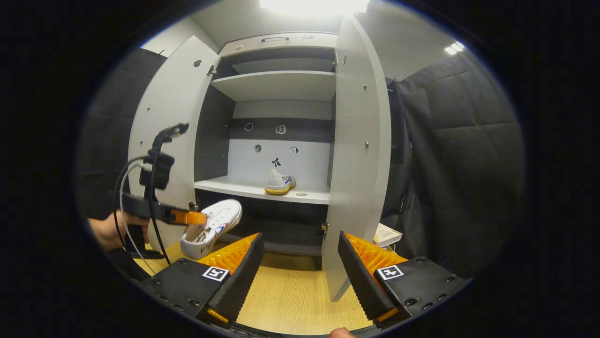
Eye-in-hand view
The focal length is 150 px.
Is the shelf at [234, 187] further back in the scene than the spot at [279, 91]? No.
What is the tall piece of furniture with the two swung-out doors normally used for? Storing things
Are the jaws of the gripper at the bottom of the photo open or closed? The gripper is open.
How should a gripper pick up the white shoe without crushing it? Grip it gently by the side
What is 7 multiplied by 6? Seven multiplied by six is 42.
